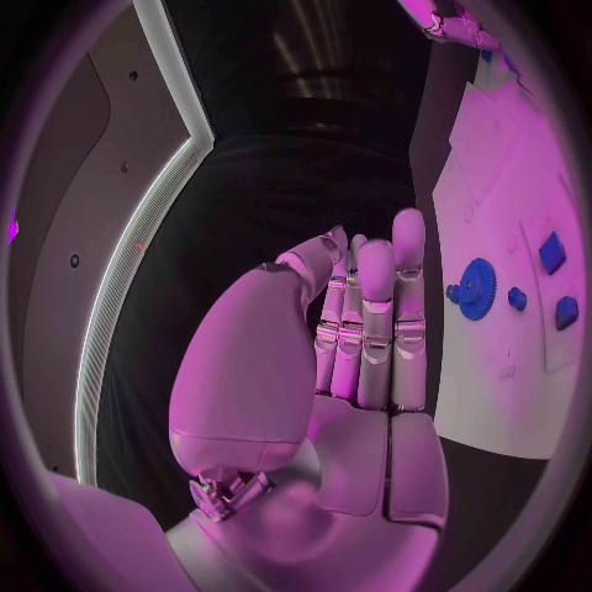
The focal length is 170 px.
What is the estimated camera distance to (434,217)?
24.7 centimetres

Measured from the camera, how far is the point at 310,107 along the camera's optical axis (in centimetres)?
91.3

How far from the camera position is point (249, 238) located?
0.780m

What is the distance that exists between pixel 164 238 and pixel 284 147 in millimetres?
947

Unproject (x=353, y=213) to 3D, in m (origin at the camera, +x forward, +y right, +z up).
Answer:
(0.767, 0.269, 0.328)

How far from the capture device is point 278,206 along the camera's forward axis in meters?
0.826

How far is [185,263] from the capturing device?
782mm

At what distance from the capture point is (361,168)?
2.862 ft

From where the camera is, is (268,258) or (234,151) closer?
(268,258)

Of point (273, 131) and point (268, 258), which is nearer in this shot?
point (268, 258)

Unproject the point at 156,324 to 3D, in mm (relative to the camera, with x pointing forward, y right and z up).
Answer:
(686, -744, -117)

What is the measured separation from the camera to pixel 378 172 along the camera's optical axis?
2.810 feet

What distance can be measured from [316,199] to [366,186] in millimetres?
302

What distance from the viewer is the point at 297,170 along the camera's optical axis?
903mm

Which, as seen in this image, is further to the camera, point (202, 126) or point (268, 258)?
point (202, 126)

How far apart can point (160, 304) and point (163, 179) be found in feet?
2.545

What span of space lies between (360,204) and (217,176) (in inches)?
37.63

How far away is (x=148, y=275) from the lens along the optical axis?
0.783m

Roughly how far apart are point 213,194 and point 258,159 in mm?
353

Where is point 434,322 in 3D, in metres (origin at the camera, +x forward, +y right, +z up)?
(0.230, 0.231, -0.035)

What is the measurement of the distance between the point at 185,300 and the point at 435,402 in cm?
93.5
